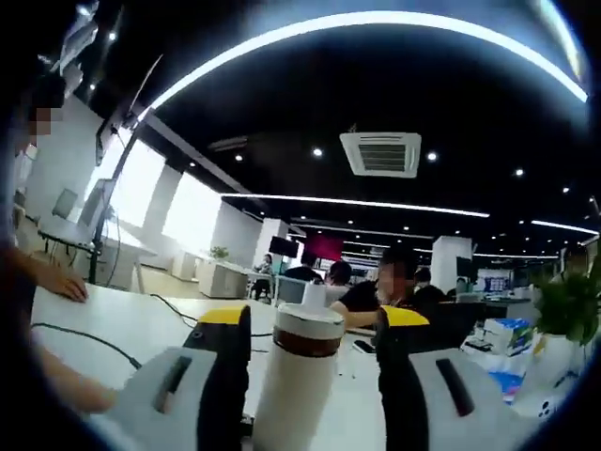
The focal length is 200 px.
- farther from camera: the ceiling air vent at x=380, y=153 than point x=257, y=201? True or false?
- false
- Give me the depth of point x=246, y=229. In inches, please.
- 253.5 inches
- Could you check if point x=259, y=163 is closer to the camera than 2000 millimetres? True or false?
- false
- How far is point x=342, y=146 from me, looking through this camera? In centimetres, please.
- 291.5 centimetres
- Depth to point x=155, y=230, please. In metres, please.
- 3.575 metres
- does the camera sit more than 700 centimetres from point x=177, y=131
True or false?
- false
